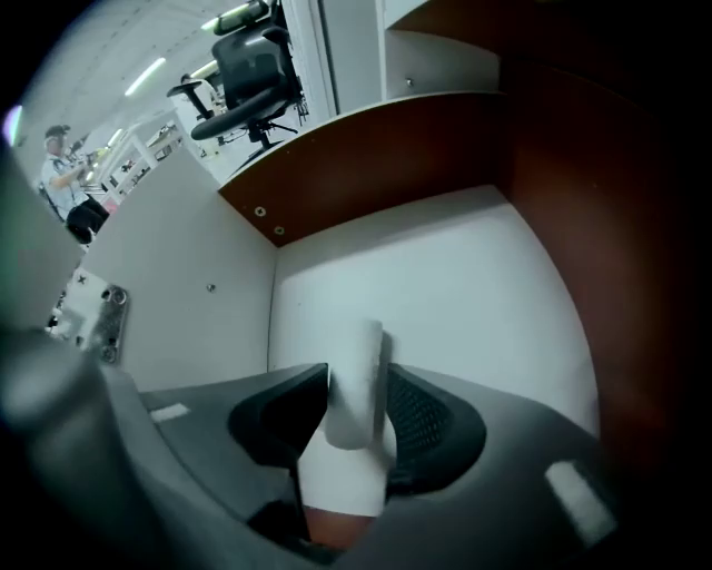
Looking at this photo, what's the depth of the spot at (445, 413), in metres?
approx. 0.046m

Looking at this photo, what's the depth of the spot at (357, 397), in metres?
approx. 0.089m

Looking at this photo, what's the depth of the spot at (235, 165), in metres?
approx. 0.942m

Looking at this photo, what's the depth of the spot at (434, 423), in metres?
approx. 0.050m

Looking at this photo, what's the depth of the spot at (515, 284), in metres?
approx. 0.105m

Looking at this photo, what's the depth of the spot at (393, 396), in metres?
approx. 0.083m

